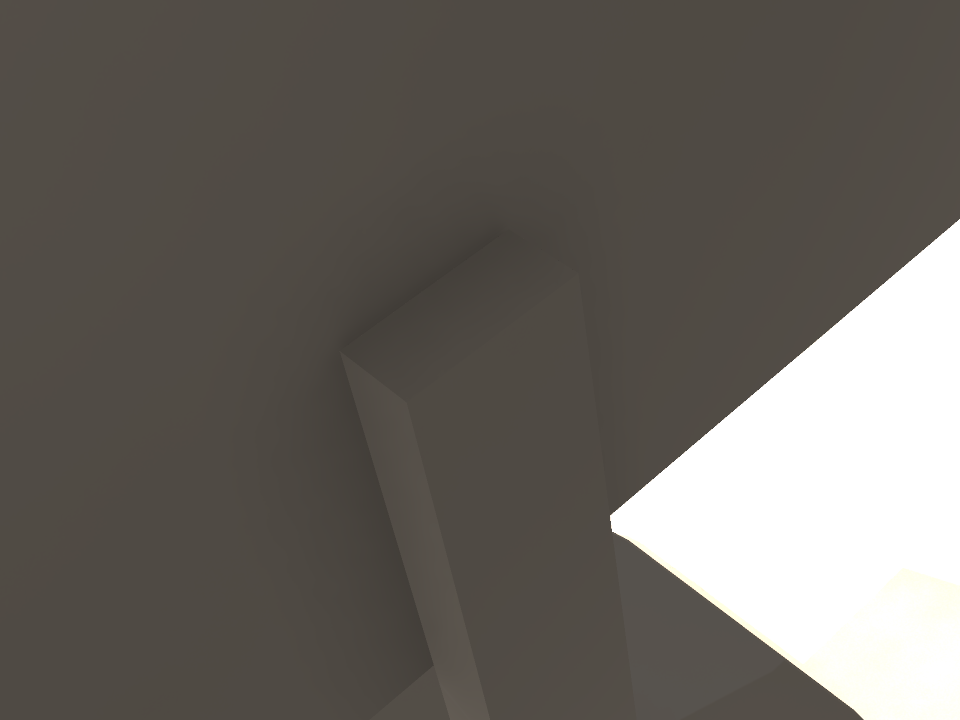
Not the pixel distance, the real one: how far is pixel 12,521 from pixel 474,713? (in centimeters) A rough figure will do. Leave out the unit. 18
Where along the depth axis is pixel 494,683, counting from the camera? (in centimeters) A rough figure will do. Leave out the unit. 44
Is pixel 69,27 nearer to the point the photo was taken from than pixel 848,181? Yes
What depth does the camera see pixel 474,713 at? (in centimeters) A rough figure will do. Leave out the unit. 46
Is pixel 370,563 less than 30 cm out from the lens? No
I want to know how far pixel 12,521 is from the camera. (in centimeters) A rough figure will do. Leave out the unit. 32
